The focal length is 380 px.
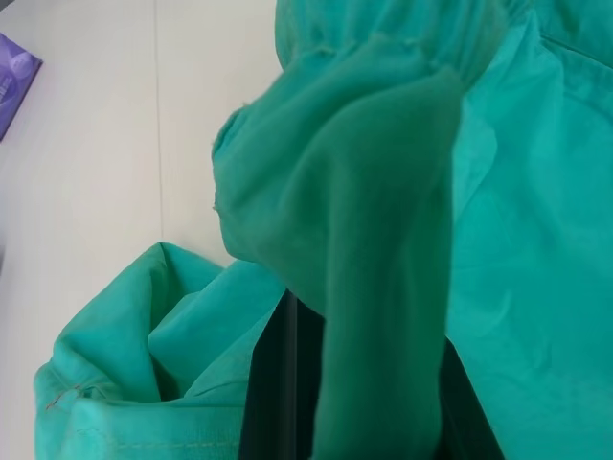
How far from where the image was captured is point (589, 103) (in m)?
0.153

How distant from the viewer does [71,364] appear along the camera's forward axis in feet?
0.455

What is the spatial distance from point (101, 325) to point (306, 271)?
126 millimetres

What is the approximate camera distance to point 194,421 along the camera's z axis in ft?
0.318

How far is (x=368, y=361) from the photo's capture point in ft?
0.202

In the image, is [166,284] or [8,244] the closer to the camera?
[166,284]

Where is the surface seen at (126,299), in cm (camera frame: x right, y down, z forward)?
(-8.0, 3.1, 16.7)

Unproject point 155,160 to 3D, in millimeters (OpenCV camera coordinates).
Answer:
(-129, -60, 323)

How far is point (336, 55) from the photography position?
0.071 metres

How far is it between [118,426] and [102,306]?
3.00 inches

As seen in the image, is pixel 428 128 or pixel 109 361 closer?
pixel 428 128

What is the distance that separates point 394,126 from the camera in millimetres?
68

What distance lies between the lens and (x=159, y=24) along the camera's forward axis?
0.389 m

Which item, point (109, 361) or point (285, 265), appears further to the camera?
point (109, 361)

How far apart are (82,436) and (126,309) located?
0.063 meters

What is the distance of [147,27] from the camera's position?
15.61 inches

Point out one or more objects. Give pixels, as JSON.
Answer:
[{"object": "shorts", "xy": [384, 279]}]

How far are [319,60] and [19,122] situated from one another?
1.775 feet
